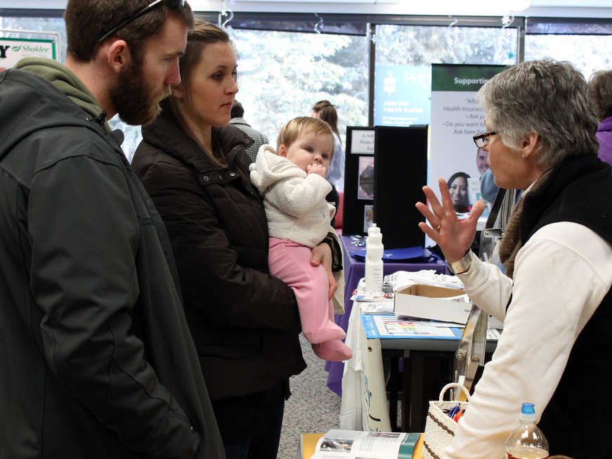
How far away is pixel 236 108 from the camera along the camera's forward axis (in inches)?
154

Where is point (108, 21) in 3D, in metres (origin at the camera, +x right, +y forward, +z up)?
(-0.32, 1.06, 0.34)

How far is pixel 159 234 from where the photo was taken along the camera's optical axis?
1.10 meters

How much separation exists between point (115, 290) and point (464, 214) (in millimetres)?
5578

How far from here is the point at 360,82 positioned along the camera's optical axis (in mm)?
8029

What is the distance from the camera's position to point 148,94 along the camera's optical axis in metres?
1.15

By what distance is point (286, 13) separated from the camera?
776 cm

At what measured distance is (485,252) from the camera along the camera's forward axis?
2.51m

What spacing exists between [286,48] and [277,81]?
401 mm

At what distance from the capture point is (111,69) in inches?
43.6

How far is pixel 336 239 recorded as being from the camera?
74.3 inches

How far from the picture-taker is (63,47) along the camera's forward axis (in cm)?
789

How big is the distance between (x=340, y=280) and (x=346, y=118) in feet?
20.7

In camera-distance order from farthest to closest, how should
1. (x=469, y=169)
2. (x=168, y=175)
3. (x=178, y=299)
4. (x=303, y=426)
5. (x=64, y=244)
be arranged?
(x=469, y=169)
(x=303, y=426)
(x=168, y=175)
(x=178, y=299)
(x=64, y=244)

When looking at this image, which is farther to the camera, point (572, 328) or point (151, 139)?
point (151, 139)

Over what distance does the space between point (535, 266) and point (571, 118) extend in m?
0.35

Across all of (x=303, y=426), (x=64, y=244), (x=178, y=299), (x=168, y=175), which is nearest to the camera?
(x=64, y=244)

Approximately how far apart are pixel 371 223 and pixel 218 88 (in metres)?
2.88

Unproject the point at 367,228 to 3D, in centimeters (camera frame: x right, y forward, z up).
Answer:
(41, 438, 0)

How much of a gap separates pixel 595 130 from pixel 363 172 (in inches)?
119

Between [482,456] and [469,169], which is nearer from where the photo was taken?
[482,456]

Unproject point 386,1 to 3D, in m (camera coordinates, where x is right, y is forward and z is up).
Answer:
(0.95, 7.70, 2.69)

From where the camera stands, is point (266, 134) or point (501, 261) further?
point (266, 134)
